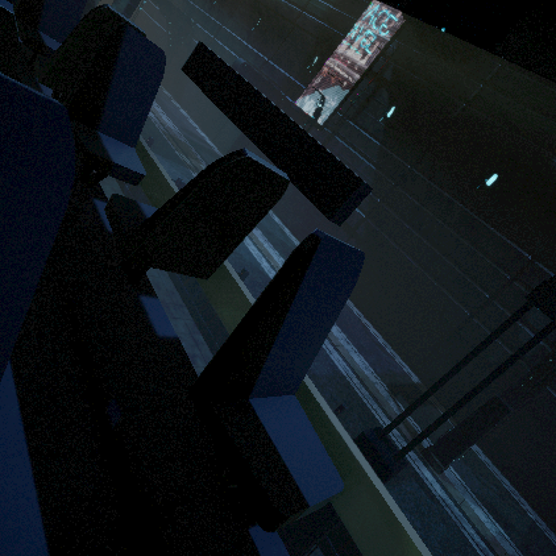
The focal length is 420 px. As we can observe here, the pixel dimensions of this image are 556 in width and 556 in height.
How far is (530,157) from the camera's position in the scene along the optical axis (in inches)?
603

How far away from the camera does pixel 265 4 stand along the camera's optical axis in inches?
983

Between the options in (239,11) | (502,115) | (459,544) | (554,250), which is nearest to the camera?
(459,544)

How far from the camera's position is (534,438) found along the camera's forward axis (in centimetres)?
1433

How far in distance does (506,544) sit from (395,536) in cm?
1177

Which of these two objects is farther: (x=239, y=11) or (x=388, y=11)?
(x=239, y=11)

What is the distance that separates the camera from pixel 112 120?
9.01 feet

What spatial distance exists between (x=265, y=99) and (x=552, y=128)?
16.5 metres

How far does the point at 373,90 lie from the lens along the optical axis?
1981cm

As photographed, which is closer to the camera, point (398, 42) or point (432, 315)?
point (432, 315)

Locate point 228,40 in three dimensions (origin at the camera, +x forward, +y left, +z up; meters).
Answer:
(26.50, 3.25, 15.61)

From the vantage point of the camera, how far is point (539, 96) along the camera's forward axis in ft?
50.6

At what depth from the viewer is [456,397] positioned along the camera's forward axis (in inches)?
623

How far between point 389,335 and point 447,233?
466cm

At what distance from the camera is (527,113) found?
15579mm

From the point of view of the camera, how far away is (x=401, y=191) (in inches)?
709

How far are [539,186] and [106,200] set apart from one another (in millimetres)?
16532

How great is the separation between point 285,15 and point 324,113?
7.87 m

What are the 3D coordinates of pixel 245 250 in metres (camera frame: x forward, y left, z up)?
(14.54, 1.14, 0.98)

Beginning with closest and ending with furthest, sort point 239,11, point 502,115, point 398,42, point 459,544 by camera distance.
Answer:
point 459,544 < point 502,115 < point 398,42 < point 239,11

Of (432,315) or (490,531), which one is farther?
(432,315)

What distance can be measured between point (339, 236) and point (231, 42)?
1597cm

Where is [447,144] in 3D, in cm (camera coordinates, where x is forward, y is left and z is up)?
(1737, -699, 560)
